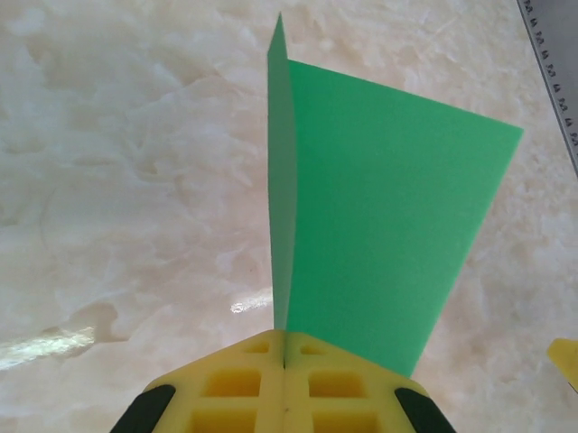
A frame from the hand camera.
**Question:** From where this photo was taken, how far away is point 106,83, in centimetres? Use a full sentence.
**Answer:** From where the picture was taken, point 106,83 is about 24.4 centimetres away.

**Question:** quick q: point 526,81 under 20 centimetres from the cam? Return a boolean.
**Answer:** False

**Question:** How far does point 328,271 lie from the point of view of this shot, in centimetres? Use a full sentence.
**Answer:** The distance from the camera to point 328,271 is 11.3 centimetres.

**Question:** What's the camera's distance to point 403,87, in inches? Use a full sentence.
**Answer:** The distance between the lens and point 403,87 is 14.4 inches.

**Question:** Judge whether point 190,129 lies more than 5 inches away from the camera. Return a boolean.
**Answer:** True

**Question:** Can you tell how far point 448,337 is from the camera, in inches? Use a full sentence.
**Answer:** From the viewpoint of this photo, point 448,337 is 12.5 inches away.

